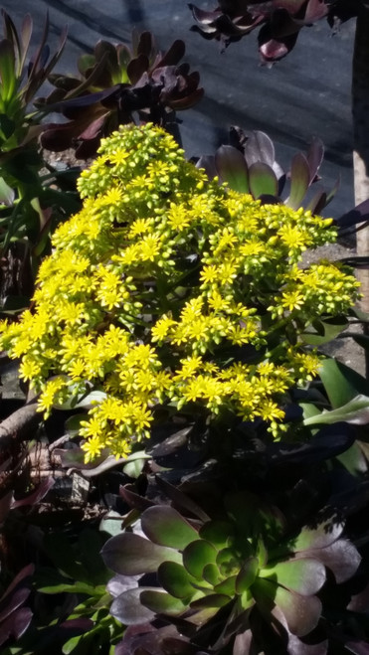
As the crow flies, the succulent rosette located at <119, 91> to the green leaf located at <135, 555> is 51 cm.
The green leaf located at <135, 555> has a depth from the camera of 104 cm.
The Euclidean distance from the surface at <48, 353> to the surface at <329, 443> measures 24 cm.
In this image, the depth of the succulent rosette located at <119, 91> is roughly 131 cm.
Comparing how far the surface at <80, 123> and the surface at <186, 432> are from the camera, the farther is the surface at <80, 123>.
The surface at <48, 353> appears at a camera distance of 96 cm.
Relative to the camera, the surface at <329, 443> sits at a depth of 102 cm.
